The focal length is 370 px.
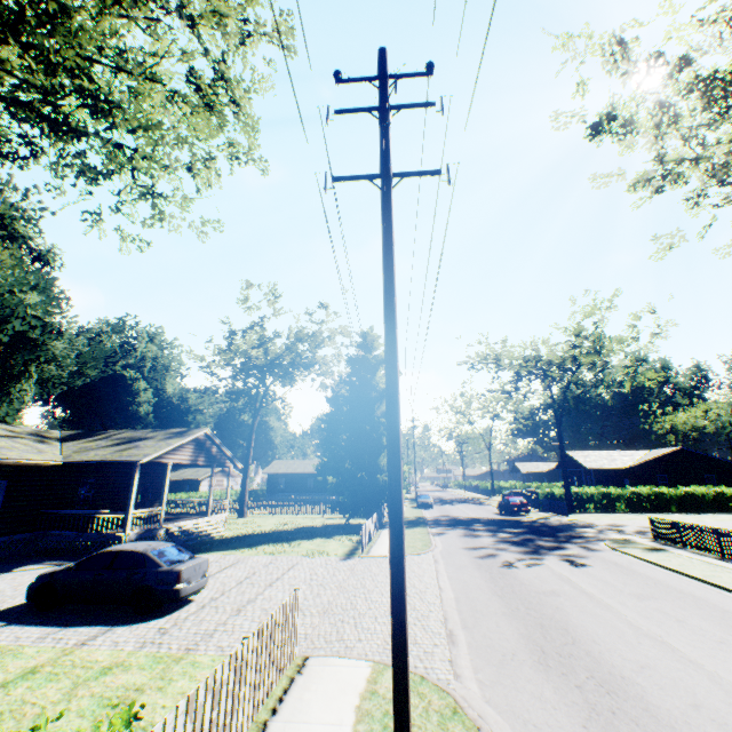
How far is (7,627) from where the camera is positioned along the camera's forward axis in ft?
30.3

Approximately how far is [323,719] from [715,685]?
682cm

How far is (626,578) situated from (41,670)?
16918mm

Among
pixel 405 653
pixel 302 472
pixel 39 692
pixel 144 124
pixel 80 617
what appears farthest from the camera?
pixel 302 472

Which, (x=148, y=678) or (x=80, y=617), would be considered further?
(x=80, y=617)

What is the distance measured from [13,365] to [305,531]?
79.2ft

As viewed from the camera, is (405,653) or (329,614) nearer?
(405,653)

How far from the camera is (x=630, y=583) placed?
41.0ft

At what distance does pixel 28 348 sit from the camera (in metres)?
24.9

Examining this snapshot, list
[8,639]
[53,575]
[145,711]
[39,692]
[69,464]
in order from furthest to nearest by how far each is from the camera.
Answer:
[69,464] → [53,575] → [8,639] → [39,692] → [145,711]

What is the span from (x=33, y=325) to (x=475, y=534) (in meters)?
32.6

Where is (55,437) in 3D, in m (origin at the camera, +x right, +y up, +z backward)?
(-19.33, -4.45, -22.78)

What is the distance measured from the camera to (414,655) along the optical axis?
750 centimetres

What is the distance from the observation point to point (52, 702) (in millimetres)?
6086

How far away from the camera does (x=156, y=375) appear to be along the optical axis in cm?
5331

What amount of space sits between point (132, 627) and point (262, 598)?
3454 mm

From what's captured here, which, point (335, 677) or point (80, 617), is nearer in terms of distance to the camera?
point (335, 677)

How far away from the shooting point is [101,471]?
22.2 metres

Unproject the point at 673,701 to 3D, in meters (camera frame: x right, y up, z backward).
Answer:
(4.99, -5.45, -5.95)

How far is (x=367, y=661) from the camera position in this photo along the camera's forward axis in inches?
281

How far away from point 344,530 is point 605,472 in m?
41.7

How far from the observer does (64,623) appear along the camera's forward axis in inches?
371

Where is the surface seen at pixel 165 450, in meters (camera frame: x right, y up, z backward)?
(-10.86, -4.55, -19.80)
